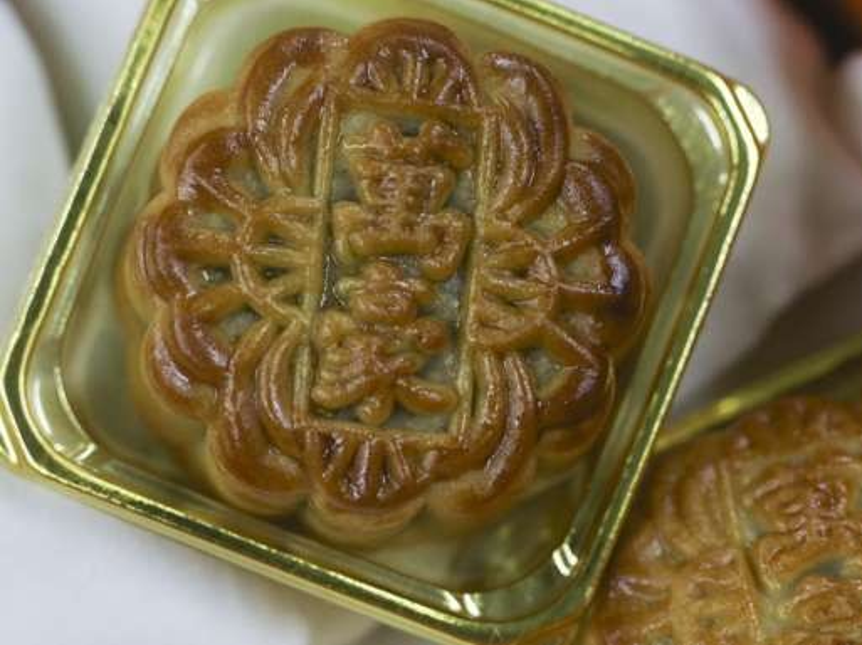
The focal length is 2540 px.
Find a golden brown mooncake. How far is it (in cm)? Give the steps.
Pixel: (383, 283)
Endpoints: (167, 434), (600, 136)
Size in pixels = √((600 − 167)² + (434 − 136)²) = 526 px
Physical size ≈ 7.4 cm
Distance from the camera = focal length × physical size / size in pixels = 2540 × 7.4 / 526 = 35.7 cm
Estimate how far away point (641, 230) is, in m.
0.380
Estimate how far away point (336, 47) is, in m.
0.367
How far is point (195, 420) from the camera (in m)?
0.362
